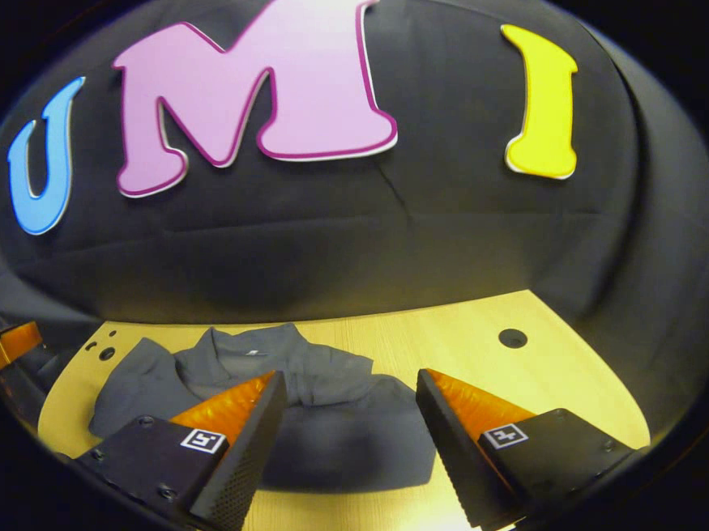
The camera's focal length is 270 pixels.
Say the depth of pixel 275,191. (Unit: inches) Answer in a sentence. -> Relative to the camera, pixel 275,191 sits at a depth of 10.8 inches.
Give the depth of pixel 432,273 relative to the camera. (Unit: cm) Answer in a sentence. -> From where the picture was taken, pixel 432,273 is about 40.3 centimetres away.
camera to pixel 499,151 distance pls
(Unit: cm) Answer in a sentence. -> Pixel 499,151 is at a depth of 26.9 centimetres.
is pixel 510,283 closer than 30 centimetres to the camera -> nope
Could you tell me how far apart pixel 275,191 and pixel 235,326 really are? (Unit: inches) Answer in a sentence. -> The real-world distance between pixel 275,191 and pixel 235,326 is approximately 12.5 inches.
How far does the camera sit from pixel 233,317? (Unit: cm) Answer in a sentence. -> Along the camera's viewing axis, pixel 233,317 is 43.1 centimetres out.
